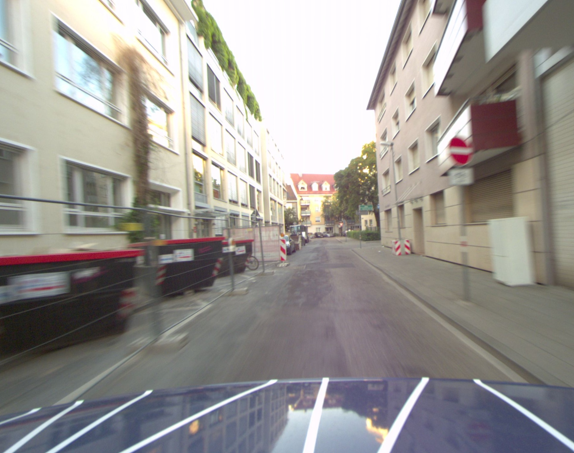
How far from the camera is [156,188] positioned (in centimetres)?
1353

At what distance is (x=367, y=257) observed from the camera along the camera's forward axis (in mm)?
16807

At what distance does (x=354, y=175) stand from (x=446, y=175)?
111 ft

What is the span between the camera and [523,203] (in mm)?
5929

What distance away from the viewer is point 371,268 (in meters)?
12.2

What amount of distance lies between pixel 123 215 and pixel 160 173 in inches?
117

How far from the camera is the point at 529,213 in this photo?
5765 millimetres

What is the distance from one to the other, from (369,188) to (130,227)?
101ft

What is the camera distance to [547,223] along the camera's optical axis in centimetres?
527

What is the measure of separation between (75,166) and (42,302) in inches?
256

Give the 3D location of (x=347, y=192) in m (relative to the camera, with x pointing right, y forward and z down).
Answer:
(8.81, 41.28, -4.83)

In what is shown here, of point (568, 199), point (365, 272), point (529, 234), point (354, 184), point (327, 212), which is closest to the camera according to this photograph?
point (568, 199)

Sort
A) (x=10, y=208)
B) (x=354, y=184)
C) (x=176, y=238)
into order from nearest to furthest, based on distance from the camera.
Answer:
1. (x=10, y=208)
2. (x=176, y=238)
3. (x=354, y=184)

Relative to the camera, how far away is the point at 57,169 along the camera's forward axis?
8.87 meters

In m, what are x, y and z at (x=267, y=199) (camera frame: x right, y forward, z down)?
(-2.24, 39.02, -3.46)

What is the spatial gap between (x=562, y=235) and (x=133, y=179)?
13.2m

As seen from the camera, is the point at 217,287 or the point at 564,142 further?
the point at 217,287

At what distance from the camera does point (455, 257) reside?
31.3ft

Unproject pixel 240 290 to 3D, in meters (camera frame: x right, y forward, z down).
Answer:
(-1.34, 9.16, 1.95)

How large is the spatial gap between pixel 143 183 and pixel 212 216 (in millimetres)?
7306

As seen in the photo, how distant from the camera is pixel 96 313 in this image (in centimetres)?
469

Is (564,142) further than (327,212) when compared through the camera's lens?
No

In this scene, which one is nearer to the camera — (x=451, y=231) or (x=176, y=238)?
(x=451, y=231)
